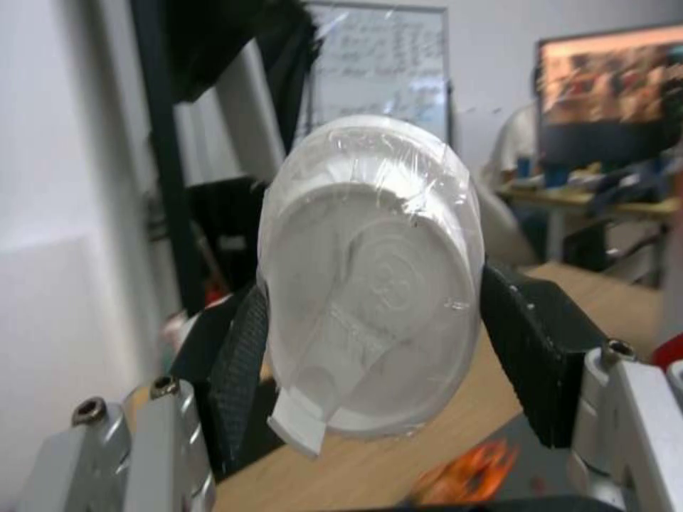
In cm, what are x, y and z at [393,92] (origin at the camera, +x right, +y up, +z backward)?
(40.8, 99.4, -269.6)

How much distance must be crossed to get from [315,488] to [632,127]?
1586mm

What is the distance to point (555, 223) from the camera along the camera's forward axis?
57.77 inches

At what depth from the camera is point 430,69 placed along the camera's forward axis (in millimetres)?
2847

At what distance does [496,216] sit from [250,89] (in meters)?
1.605

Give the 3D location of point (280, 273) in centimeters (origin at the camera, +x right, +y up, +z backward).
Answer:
(-2.2, -0.3, -12.5)

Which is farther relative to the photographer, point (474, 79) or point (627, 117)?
point (474, 79)

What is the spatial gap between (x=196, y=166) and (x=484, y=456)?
237.2 cm

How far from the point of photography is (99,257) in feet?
1.256

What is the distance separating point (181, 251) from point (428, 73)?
8.987 ft

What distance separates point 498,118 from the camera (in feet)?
10.437

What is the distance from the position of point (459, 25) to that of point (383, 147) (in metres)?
3.436

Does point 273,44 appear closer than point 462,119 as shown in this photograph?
Yes

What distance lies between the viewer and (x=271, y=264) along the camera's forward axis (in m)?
0.124

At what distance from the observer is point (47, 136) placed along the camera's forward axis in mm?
357

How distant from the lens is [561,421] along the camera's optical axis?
9.2cm

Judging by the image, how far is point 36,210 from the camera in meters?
0.363

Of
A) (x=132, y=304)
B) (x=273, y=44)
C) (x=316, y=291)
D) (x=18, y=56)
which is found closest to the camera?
(x=316, y=291)

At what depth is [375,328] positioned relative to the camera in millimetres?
126

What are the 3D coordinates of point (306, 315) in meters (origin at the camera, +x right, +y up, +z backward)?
(-0.013, -0.015, -0.127)

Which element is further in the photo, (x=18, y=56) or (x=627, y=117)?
(x=627, y=117)

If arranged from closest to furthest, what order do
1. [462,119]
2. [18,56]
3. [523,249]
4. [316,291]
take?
[316,291], [18,56], [523,249], [462,119]
